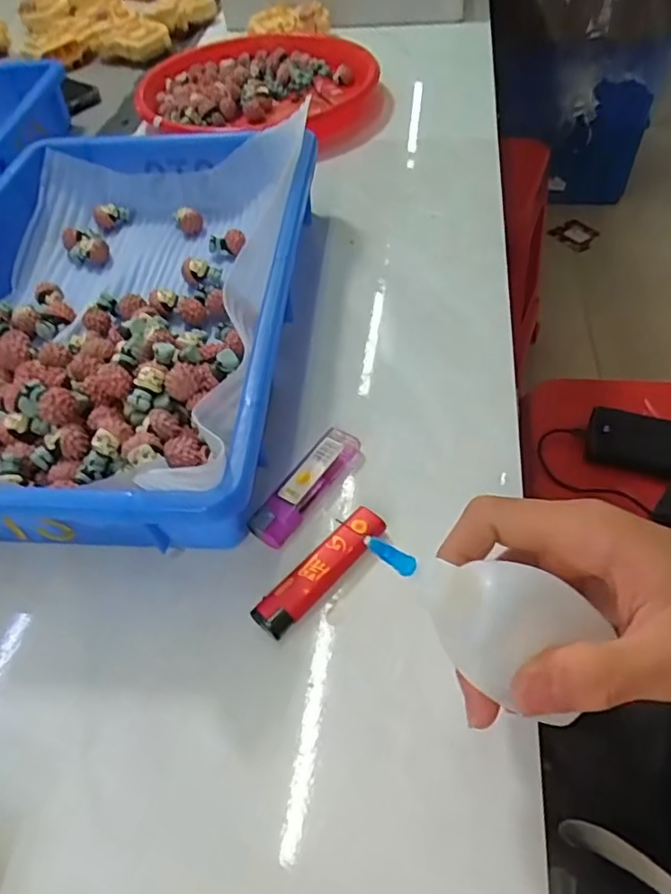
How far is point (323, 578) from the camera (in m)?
0.28
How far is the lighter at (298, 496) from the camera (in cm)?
32.3
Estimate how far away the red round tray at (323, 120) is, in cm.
66.1
